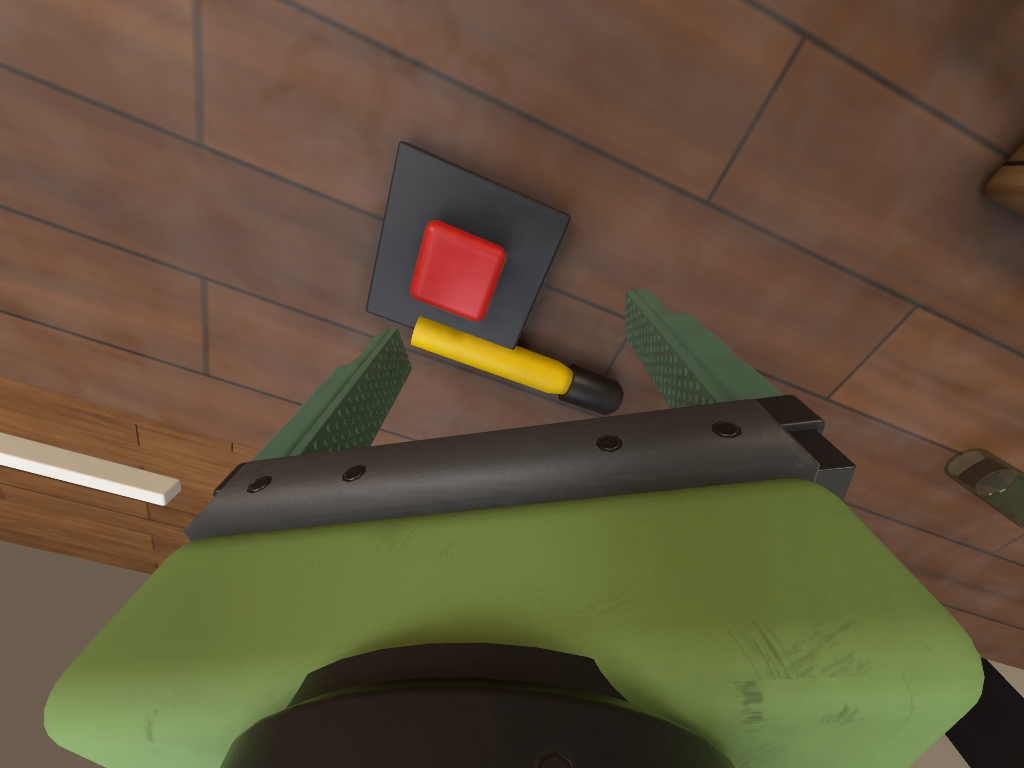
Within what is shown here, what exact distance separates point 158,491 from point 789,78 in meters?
0.527

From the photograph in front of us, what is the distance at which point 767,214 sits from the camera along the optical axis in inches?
8.71

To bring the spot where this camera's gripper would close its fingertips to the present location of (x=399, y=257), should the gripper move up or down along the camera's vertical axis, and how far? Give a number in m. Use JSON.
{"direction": "up", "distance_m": 0.050}

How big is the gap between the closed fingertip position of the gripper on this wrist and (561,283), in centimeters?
8.0

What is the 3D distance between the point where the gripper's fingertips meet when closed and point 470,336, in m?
0.066

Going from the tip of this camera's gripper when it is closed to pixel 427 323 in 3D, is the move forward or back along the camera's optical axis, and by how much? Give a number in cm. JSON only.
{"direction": "forward", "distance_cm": 5.4}

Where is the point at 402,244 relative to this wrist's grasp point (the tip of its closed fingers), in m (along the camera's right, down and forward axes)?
(-0.064, -0.057, 0.033)

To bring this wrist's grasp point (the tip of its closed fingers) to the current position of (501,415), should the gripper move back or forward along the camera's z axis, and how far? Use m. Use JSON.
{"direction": "forward", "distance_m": 0.114}

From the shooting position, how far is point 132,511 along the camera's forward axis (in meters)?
1.578

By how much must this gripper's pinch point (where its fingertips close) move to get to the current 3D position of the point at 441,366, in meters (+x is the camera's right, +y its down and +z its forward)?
(-0.053, 0.012, 0.093)

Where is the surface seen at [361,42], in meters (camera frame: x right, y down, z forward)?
(-0.076, -0.173, 0.187)

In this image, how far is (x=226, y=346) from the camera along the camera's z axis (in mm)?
273

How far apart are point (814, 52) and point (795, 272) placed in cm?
11.2

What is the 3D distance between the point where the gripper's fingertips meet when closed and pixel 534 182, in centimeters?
9.8

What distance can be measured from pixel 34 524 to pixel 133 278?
2.419 meters

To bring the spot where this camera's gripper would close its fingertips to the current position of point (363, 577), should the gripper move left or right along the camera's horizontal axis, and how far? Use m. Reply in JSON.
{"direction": "left", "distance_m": 0.021}

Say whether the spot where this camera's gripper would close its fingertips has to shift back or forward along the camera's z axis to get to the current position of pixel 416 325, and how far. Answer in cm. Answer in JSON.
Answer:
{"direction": "forward", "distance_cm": 5.2}

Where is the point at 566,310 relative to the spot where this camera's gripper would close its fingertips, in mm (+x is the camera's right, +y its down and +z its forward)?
(37, -25, 69)

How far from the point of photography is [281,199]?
22.3 cm

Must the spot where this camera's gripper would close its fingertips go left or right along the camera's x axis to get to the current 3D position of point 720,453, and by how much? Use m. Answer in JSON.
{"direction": "right", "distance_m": 0.035}
